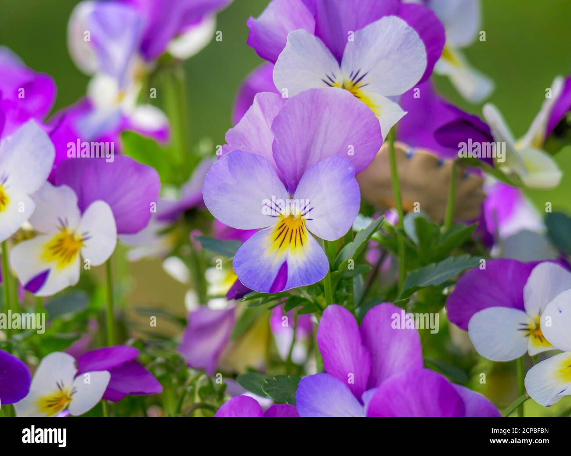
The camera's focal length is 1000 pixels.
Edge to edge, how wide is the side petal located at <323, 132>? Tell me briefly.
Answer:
It measures about 22 millimetres.
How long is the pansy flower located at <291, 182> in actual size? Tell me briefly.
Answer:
Somewhere around 45 millimetres.
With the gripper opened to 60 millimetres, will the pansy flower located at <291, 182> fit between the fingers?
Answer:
yes
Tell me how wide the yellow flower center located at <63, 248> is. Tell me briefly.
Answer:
Approximately 10 millimetres.
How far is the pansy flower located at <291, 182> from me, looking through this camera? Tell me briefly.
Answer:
Estimated at 212 millimetres.
